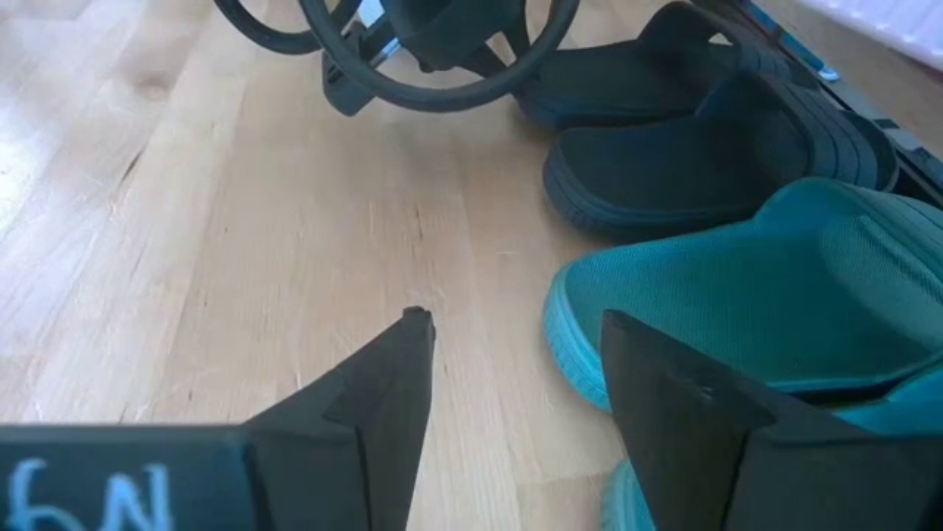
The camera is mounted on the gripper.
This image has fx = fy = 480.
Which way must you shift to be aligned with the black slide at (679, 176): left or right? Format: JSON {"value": "right"}
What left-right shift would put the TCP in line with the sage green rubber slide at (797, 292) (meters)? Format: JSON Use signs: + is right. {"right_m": 0.148}
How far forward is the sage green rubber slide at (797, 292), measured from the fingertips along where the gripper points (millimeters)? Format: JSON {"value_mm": 113}
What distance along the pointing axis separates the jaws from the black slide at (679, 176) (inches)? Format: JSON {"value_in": 6.7}
